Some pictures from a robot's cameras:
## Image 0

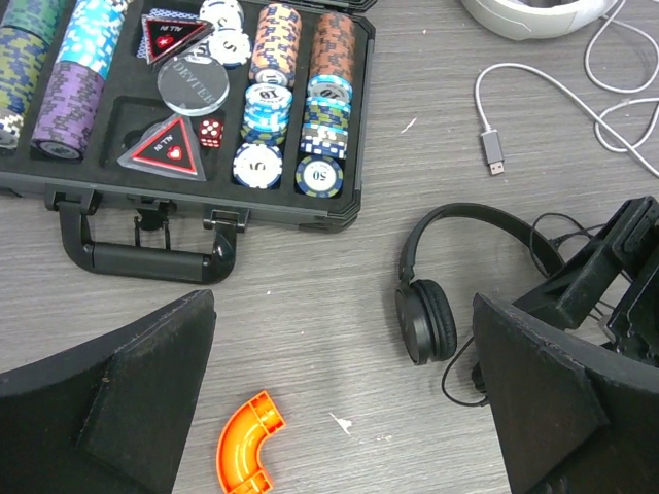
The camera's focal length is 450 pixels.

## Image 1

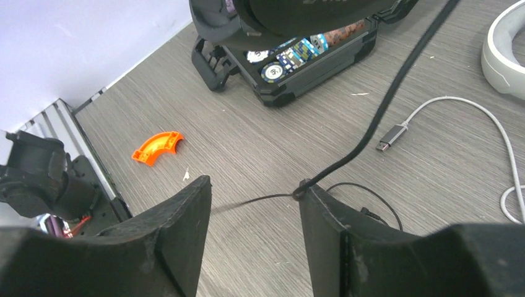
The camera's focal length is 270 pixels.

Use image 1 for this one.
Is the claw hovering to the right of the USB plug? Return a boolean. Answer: False
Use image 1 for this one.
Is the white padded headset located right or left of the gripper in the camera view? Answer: Right
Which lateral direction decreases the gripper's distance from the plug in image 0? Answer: Right
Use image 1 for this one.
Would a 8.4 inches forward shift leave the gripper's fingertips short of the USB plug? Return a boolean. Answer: False
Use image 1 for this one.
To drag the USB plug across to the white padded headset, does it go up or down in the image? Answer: Up
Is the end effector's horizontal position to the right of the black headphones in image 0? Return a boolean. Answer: False
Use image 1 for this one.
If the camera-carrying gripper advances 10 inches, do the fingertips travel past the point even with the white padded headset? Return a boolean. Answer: True
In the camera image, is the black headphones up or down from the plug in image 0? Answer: Down
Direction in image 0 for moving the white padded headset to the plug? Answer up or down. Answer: Down
